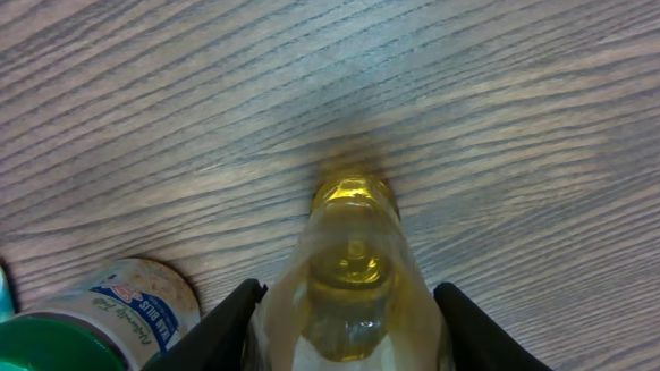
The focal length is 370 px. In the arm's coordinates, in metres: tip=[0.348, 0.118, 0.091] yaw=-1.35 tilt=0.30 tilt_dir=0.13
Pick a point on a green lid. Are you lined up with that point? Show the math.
Green lid: pixel (47, 344)
Going straight down, the gripper lands at: (355, 208)
Gap right in the image ≈ -0.105 m
Gap up in the image ≈ -0.029 m
Image right, in the arm's axes = (cos(yaw), sin(yaw)) = (cos(-1.35), sin(-1.35)) = (0.219, -0.976)
Image up, in the arm's axes = (-sin(yaw), cos(yaw)) = (0.976, 0.219)
Move = gap right * image right + gap up * image up = -0.105 * (0.219, -0.976) + (-0.029) * (0.976, 0.219) = (-0.051, 0.096) m
Goal = tip + move = (0.348, 0.118) + (-0.051, 0.096) = (0.297, 0.214) m
Distance to move = sqrt((-0.051)^2 + 0.096^2) = 0.109 m
Lined up (within 0.02 m)? 0.109 >= 0.02, so no
